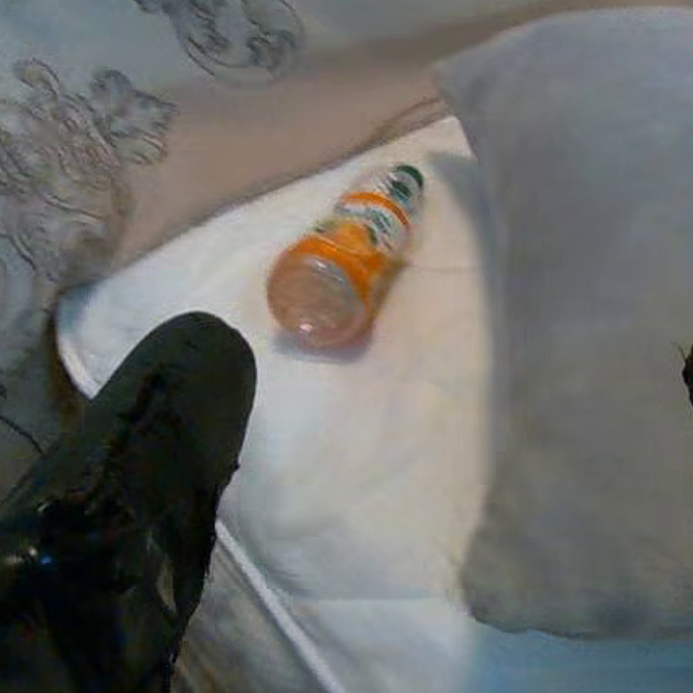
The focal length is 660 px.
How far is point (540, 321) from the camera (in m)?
0.24
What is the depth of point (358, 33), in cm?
56.3
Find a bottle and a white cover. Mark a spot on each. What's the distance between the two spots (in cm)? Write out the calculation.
Bottle: pixel (327, 282), depth: about 34.3 cm
White cover: pixel (352, 501), depth: about 30.4 cm
Gap in the image plane: about 10.3 cm
Depth gap = 34.3 - 30.4 = 3.9 cm
Total distance = sqrt(gap in the image plane^2 + depth gap^2) = sqrt(10.3^2 + 3.9^2) = 11.0 cm
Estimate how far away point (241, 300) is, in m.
0.40
